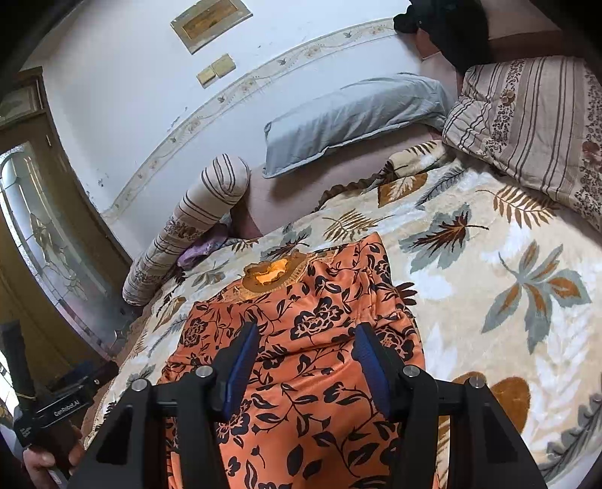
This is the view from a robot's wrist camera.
viewer distance to the spot at pixel x=438, y=202 ... 39 cm
the spot at pixel x=320, y=402 camera distance ... 21 cm
the spot at pixel x=267, y=322 depth estimate ... 36 cm
